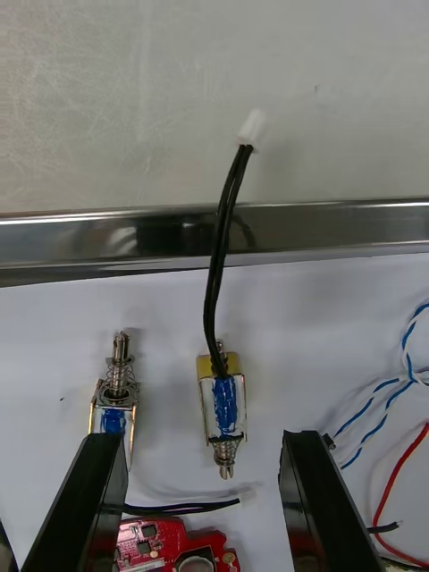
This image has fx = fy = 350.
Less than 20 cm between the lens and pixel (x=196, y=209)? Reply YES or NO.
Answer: YES
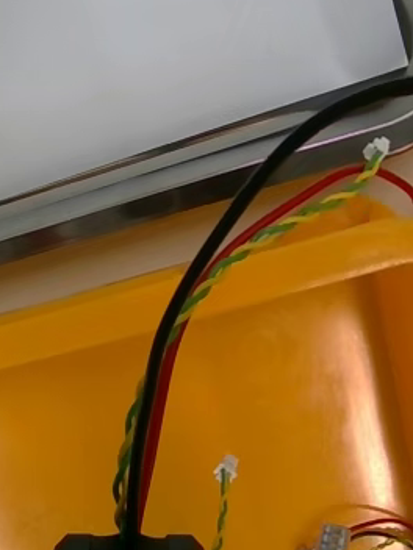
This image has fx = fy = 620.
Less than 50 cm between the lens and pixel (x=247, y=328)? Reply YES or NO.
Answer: YES
